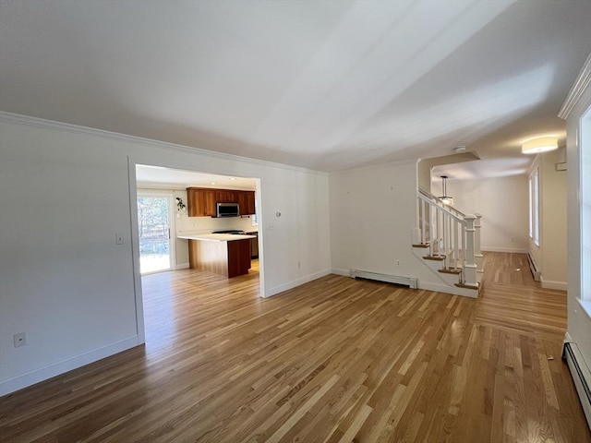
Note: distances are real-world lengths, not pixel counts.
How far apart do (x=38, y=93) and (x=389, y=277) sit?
5.20 metres

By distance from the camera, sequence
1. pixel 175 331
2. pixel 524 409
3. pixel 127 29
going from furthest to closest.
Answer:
pixel 175 331 → pixel 524 409 → pixel 127 29

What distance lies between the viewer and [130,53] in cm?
153

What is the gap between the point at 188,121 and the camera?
244 cm

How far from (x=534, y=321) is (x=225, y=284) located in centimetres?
490

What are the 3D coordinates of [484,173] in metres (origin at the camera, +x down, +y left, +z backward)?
(-1.34, -5.31, -6.84)

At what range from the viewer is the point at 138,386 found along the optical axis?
212 cm

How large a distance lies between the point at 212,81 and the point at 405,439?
2799 millimetres

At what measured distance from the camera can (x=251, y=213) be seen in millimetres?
8266

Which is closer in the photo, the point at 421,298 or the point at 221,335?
the point at 221,335

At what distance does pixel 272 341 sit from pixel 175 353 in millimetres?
1033

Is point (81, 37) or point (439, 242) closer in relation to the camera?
point (81, 37)

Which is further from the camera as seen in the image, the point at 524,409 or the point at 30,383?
the point at 30,383

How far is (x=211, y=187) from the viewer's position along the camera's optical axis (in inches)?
280

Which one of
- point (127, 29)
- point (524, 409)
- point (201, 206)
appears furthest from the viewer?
point (201, 206)

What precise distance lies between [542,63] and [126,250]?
4134 millimetres

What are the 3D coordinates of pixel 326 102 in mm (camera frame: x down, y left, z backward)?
(-1120, -292, -2295)

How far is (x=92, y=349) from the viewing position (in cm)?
253

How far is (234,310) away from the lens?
3689 mm

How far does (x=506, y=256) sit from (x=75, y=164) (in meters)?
9.74

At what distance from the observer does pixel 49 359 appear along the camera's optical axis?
229 cm

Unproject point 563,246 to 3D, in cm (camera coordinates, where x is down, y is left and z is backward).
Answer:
(42, -445, -404)

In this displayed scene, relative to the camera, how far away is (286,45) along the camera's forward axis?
1.55 m
